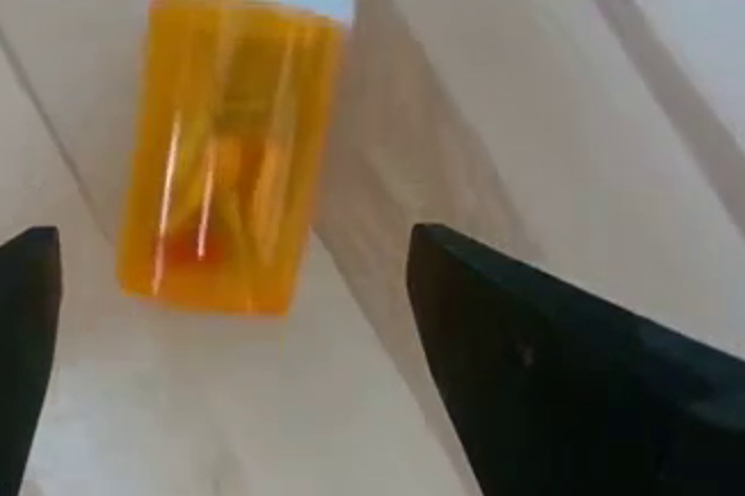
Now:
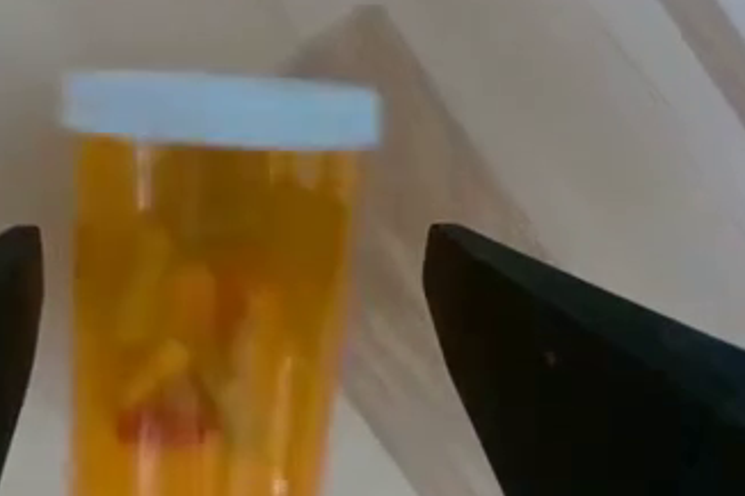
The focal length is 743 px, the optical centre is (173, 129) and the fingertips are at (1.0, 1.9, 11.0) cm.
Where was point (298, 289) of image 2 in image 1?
[296, 149]
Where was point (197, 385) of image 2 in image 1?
[218, 212]
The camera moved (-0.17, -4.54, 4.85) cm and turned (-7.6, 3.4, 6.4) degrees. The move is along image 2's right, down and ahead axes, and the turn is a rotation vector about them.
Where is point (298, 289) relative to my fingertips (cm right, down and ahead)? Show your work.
Same point in image 1: (296, 149)
Lens distortion: small
With the camera's turn undone = (296, 149) rotated by (7.6, -3.4, -6.4) degrees = (248, 39)
Disparity in y = 39 - 289 = -250 px
Pixels from centre = 39 - 129 = -90 px
Depth = (focal length · move down - pixels from centre · move ahead) / disparity = (743 · (-4.54) - (-90) · 4.85) / (-250) = (-3373.22 - (-436.5)) / (-250) = -2936.72 / (-250) = 11.7 cm
Right of the camera = (x - centre x) · depth / focal length = (298 - 173) · 11.7 / 743 = 2.0 cm
Down from the camera = (y - centre y) · depth / focal length = (289 - 129) · 11.7 / 743 = 2.5 cm
From the fingertips = (right, down, depth) - fingertips = (2.0, 2.5, 11.7) - (1.0, 1.9, 11.0) = (1.0, 0.6, 0.7) cm
Would the fingertips close on that exact spot? yes
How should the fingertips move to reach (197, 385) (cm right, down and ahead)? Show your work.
Same point in image 1: (218, 212)
Lens distortion: small
With the camera's turn undone = (218, 212) rotated by (7.6, -3.4, -6.4) degrees = (177, 110)
Disparity in y = 110 - 385 = -275 px
Pixels from centre = 110 - 129 = -19 px
Depth = (focal length · move down - pixels from centre · move ahead) / disparity = (743 · (-4.54) - (-19) · 4.85) / (-275) = (-3373.22 - (-92.15)) / (-275) = -3281.07 / (-275) = 11.9 cm
Right of the camera = (x - centre x) · depth / focal length = (197 - 173) · 11.9 / 743 = 0.4 cm
Down from the camera = (y - centre y) · depth / focal length = (385 - 129) · 11.9 / 743 = 4.1 cm
From the fingertips = (right, down, depth) - fingertips = (0.4, 4.1, 11.9) - (1.0, 1.9, 11.0) = (-0.6, 2.2, 0.9) cm
Would the fingertips close on that exact spot? no
